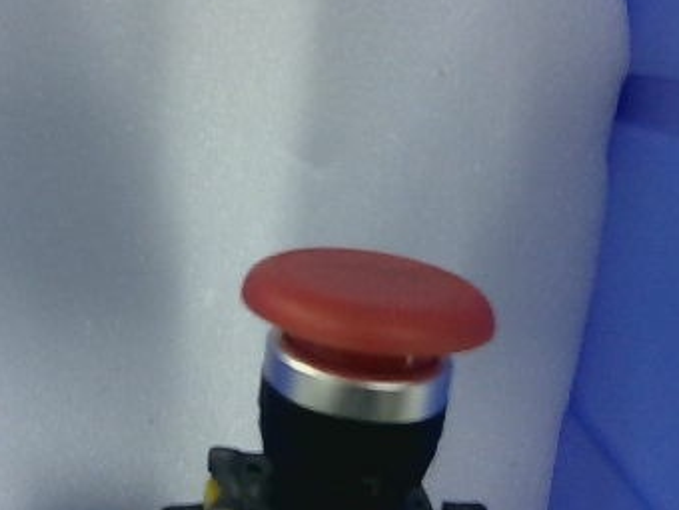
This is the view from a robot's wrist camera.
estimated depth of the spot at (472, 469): 24 cm.
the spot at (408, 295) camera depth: 15 cm.
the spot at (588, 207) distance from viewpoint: 23 cm.
